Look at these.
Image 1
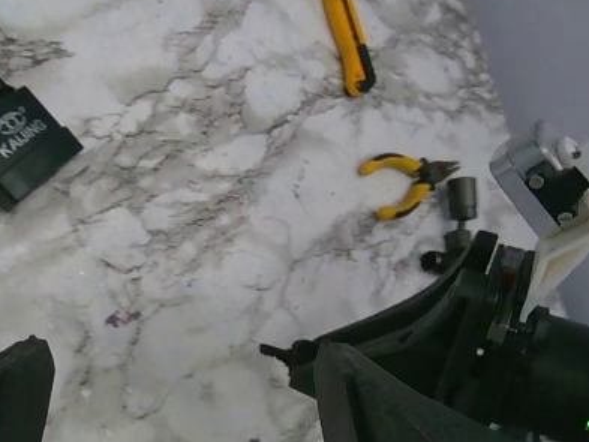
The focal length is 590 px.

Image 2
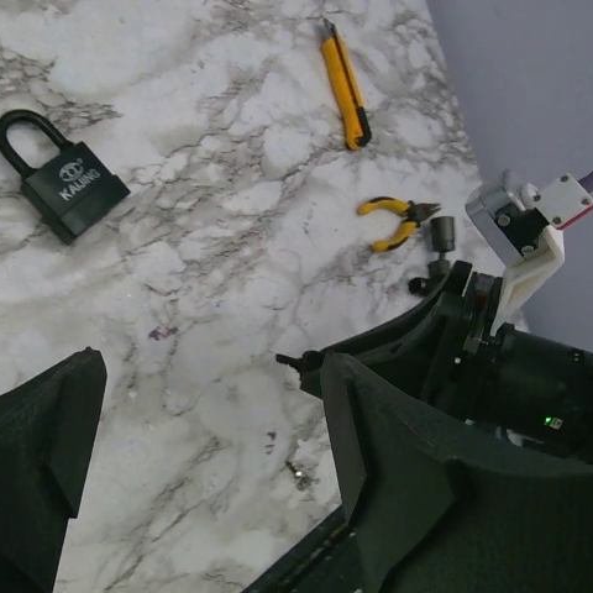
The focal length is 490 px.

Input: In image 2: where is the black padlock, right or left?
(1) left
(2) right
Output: (1)
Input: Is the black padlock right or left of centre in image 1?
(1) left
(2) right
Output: (1)
